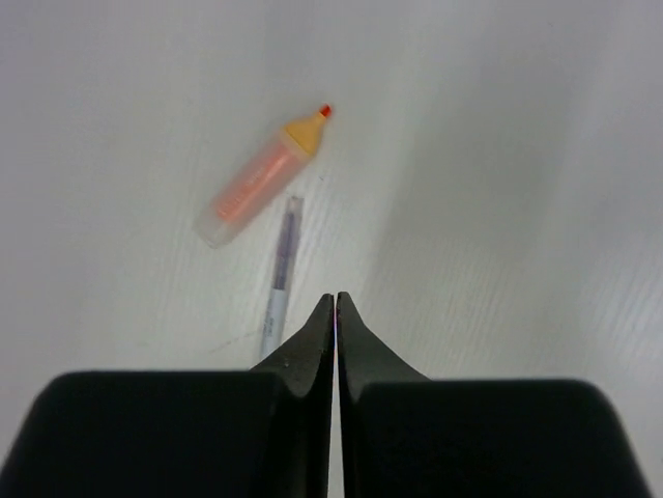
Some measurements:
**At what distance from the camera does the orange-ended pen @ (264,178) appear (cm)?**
I'd say 22.4 cm.

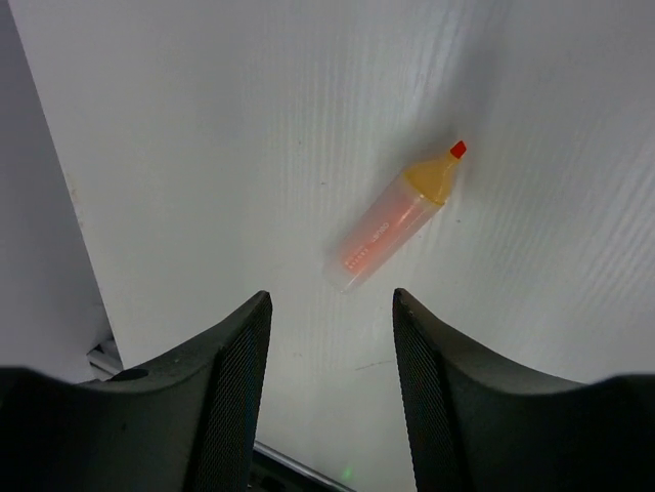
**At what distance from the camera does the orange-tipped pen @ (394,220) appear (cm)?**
I'd say 19.0 cm.

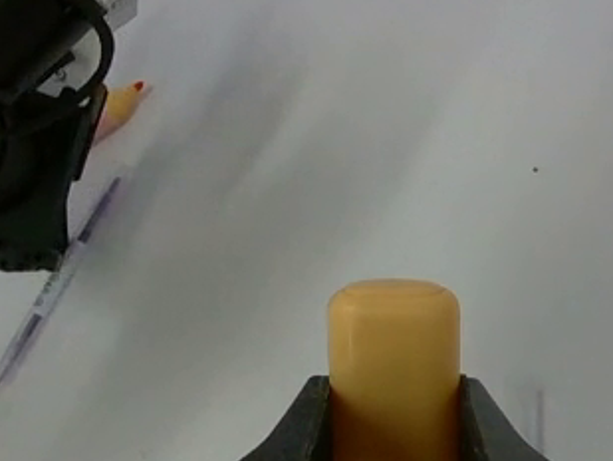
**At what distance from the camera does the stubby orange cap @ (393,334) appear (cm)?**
I'd say 13.0 cm.

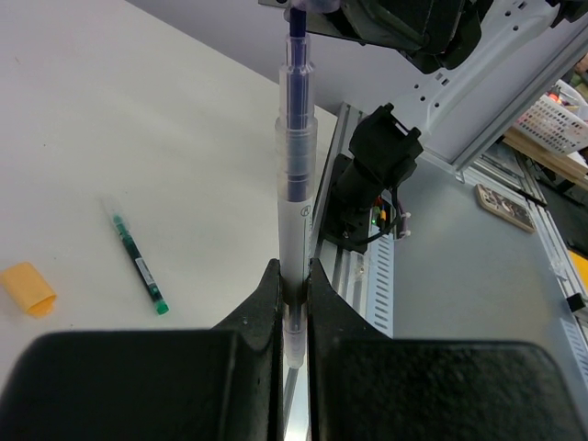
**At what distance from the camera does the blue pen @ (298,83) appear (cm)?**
I'd say 8.0 cm.

